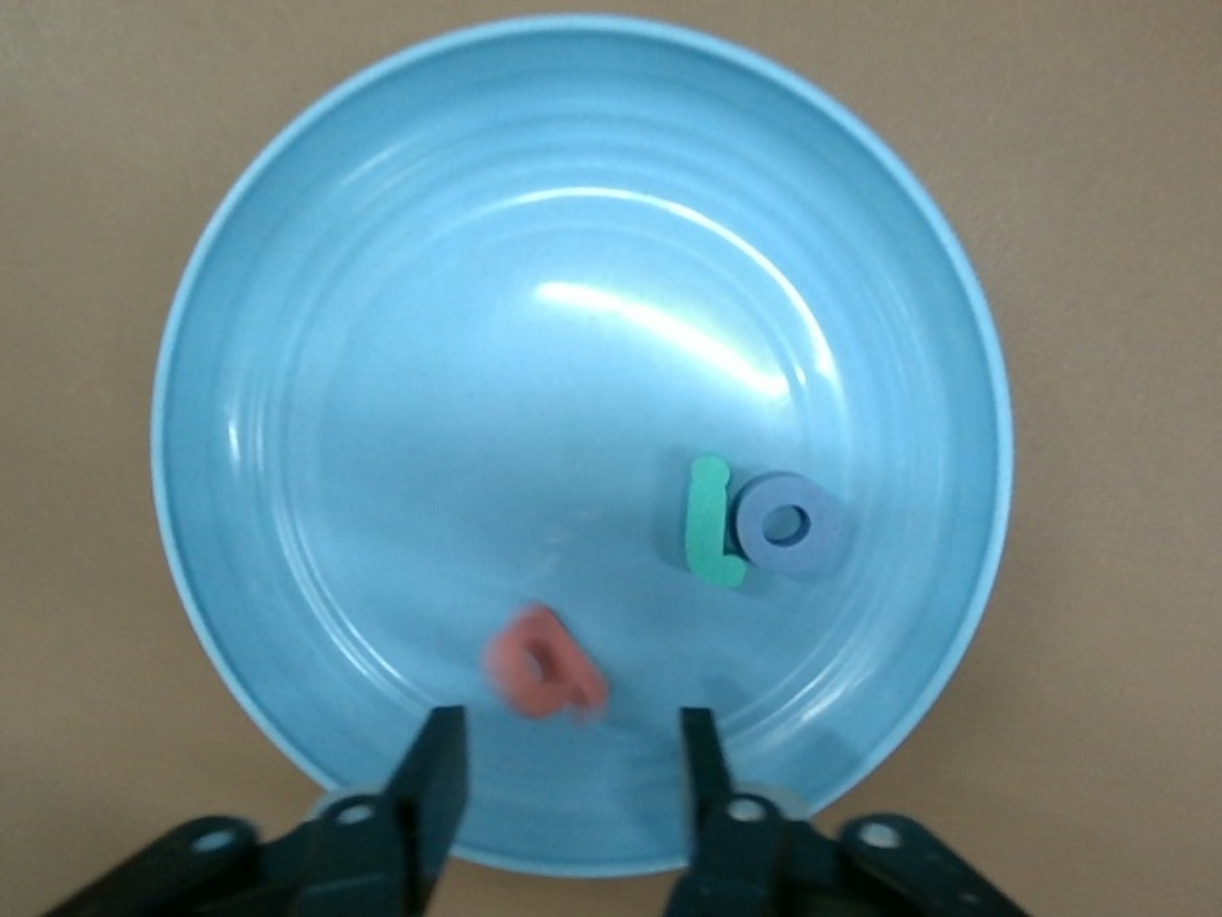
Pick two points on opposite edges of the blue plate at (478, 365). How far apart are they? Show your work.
Actual size ≈ 19.5 cm
Edge pixels: (195, 249), (971, 637)
Apparent size = √((971 − 195)² + (637 − 249)²) = 868 px
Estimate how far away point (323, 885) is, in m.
0.091
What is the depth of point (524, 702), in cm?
19.0
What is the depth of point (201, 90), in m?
0.188
